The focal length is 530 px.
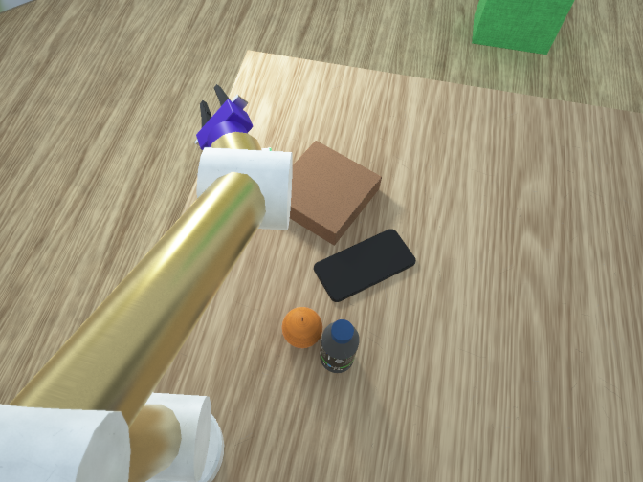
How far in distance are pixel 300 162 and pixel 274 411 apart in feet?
1.396

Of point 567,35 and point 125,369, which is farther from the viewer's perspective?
point 567,35

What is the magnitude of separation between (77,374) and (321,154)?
26.45 inches

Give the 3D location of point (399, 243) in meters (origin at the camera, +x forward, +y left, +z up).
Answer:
(0.896, -0.131, -0.004)

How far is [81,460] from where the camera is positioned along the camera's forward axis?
0.277 meters

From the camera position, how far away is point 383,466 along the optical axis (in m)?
0.726

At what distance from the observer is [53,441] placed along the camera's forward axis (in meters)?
0.285

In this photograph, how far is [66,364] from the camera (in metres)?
0.345

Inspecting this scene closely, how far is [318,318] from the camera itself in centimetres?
77.9

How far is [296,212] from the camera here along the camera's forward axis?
891 mm

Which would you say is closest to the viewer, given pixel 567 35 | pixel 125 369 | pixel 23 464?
pixel 23 464

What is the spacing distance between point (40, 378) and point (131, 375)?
0.057 meters

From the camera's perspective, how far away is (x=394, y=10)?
2.242 meters

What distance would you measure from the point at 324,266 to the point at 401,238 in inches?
5.58

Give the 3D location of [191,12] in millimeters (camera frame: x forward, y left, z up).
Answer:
(2190, 541, 952)

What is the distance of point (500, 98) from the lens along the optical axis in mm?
1088

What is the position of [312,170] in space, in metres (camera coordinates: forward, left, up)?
(0.927, 0.016, 0.123)

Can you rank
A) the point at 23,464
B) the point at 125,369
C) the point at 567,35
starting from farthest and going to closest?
the point at 567,35, the point at 125,369, the point at 23,464

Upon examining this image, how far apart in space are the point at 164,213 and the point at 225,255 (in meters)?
1.257

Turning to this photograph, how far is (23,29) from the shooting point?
210.2cm

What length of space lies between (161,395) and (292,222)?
1.292ft
